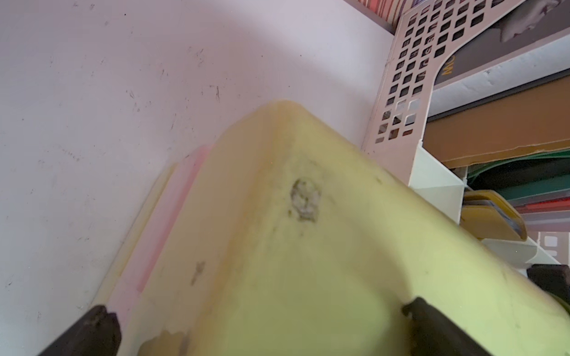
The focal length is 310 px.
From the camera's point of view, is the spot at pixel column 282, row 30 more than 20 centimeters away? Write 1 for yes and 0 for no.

1

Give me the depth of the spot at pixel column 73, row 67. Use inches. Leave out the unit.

9.9

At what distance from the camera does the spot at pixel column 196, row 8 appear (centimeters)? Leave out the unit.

31.7

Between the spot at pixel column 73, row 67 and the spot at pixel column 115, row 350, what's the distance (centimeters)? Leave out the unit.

25.4

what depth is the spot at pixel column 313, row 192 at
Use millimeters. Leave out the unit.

88

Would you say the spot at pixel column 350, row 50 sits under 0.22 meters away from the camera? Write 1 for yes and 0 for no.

0

